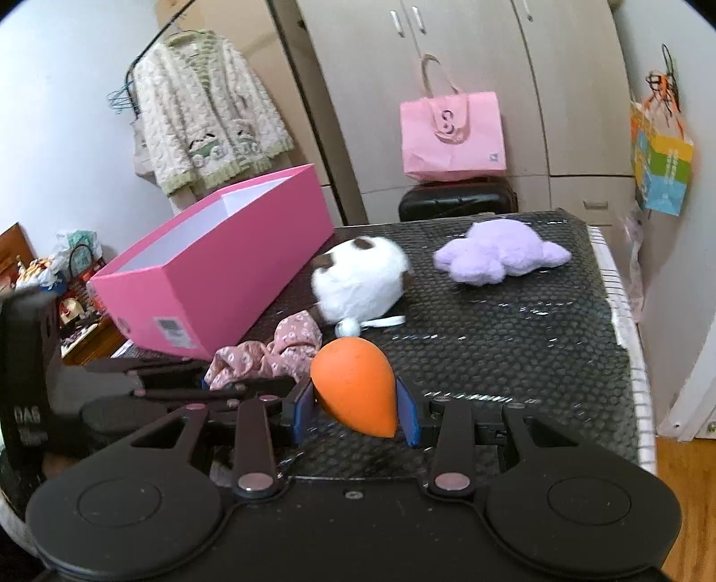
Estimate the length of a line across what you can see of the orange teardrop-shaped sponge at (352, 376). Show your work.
Physical span ≈ 4.0 cm
Edge pixels: (350, 337), (356, 431)
Apparent span = √((356 − 350)² + (431 − 337)²) = 94 px
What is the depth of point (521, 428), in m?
0.08
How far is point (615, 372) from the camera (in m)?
0.17
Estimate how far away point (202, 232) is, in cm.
50.0
